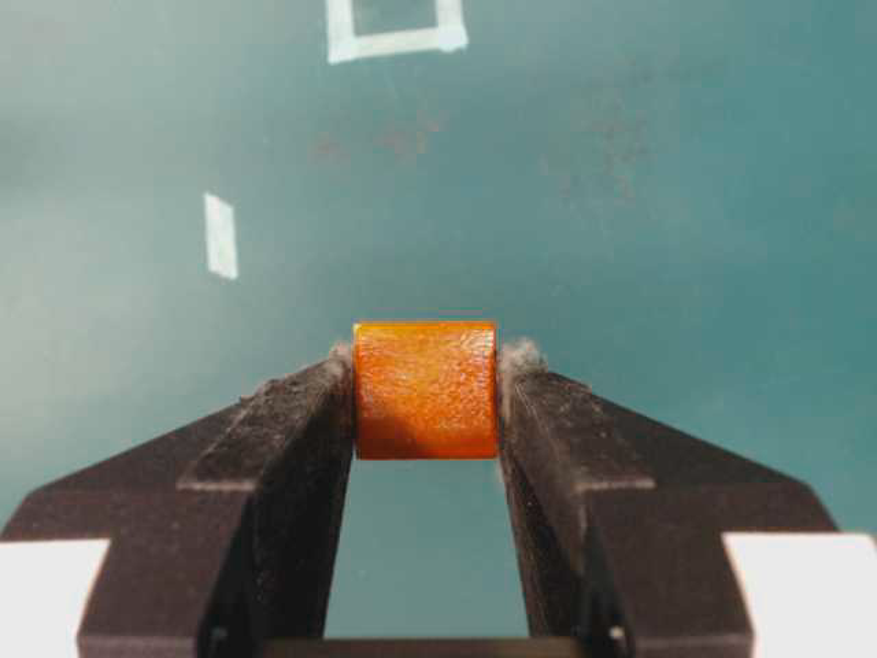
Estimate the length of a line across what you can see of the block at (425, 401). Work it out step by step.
Actual size ≈ 2.4 cm
Opposite edges: (424, 323), (426, 458)
Size in the image = √((426 − 424)² + (458 − 323)²) = 135 px
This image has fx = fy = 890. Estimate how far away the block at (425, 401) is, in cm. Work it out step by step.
Distance from the camera = focal length × actual size / size in the image = 890 × 2.4 / 135 = 15.8 cm
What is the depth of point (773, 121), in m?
0.395
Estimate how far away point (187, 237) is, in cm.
39.0
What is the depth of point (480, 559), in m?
0.341
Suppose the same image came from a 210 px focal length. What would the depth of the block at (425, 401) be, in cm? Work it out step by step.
Distance from the camera = focal length × actual size / size in the image = 210 × 2.4 / 135 = 3.7 cm
